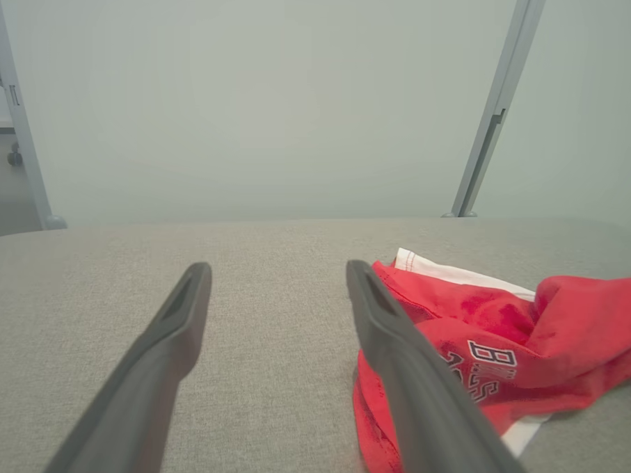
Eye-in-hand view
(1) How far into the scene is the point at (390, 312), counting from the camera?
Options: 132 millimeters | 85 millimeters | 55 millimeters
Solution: 85 millimeters
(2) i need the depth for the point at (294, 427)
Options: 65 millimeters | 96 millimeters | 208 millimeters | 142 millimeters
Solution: 208 millimeters
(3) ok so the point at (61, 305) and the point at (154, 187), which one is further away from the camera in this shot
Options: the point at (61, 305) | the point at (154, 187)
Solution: the point at (154, 187)
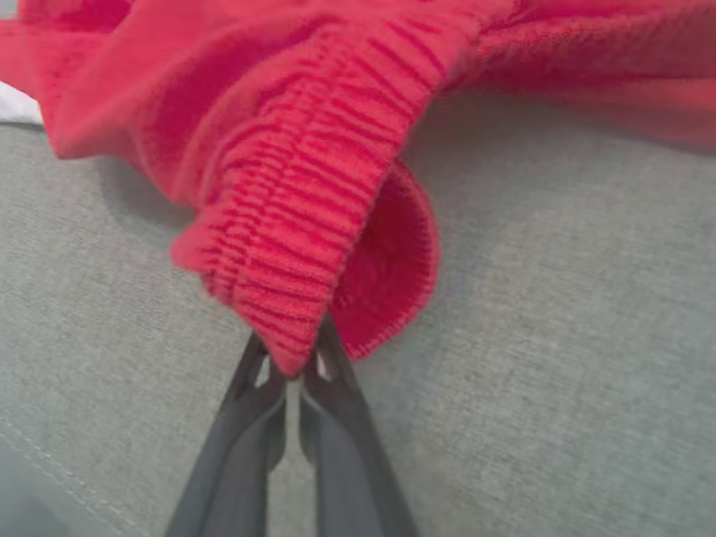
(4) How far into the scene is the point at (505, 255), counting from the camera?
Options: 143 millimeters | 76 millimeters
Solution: 143 millimeters
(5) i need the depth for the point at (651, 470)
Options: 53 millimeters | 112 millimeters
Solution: 112 millimeters
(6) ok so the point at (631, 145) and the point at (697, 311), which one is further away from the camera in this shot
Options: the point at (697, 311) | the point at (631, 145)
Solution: the point at (631, 145)
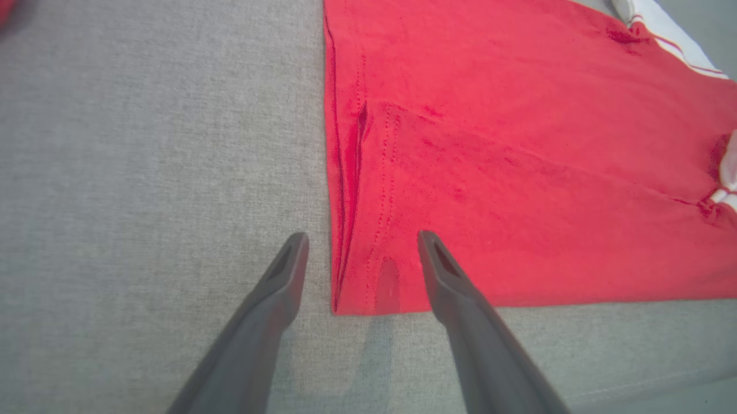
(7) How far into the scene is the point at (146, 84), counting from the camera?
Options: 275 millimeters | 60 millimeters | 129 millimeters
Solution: 129 millimeters
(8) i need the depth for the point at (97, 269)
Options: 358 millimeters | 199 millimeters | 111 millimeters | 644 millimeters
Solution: 111 millimeters
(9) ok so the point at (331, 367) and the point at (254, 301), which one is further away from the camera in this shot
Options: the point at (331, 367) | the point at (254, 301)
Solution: the point at (331, 367)
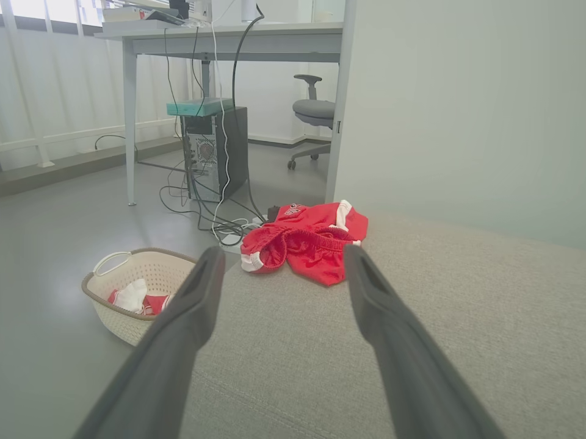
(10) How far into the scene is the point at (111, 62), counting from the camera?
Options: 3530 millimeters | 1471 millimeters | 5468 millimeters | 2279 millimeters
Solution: 2279 millimeters
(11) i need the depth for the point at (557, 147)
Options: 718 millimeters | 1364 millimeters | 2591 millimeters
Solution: 718 millimeters
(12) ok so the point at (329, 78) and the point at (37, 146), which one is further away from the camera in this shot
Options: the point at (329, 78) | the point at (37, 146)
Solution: the point at (329, 78)
